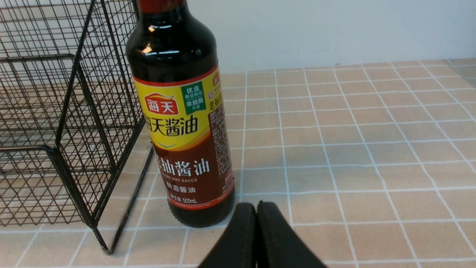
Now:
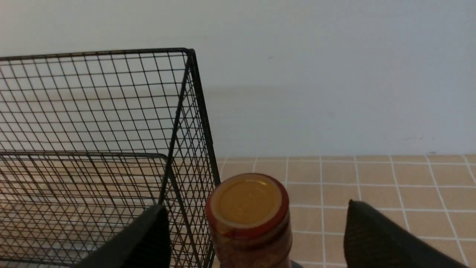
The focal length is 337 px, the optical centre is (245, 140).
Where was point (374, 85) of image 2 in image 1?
out of view
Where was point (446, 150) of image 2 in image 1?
[349, 61]
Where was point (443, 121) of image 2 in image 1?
[343, 31]
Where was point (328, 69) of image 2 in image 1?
out of view
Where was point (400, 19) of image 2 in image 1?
out of view
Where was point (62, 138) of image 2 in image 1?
out of view
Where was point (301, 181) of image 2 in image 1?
[227, 86]
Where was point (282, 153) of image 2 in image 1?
hidden
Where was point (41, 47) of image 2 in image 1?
out of view
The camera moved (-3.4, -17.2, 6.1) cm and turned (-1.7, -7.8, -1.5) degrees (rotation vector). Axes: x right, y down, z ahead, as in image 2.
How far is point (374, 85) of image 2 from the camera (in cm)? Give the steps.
Match in image 1: out of view, so can't triangulate
Estimated depth ≈ 46.8 cm
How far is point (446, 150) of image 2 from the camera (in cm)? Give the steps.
Match in image 1: (349, 61)
Lens distortion: small
Without the rotation = (349, 61) rotated by (1.7, 7.8, 1.5) degrees = (405, 49)
Parallax in y = 49 - 150 = -101 px
Pixels from centre = 49 - 140 = -91 px
Depth = (focal length × move down - pixels from centre × move ahead) / parallax = (337 × (-17.2) - (-91) × 6.1) / (-101) = (-5796.4 - (-555.1)) / (-101) = -5241.3 / (-101) = 51.9 cm
